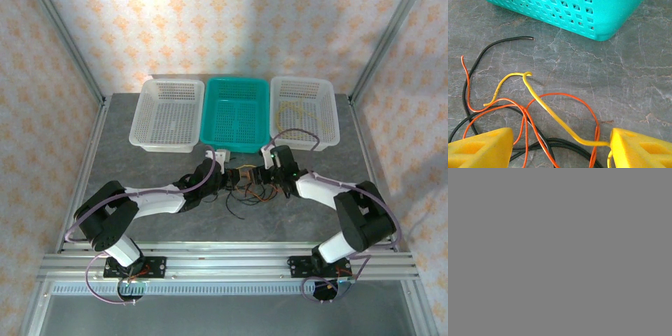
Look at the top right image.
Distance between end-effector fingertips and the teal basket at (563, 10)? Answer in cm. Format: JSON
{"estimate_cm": 10.1}

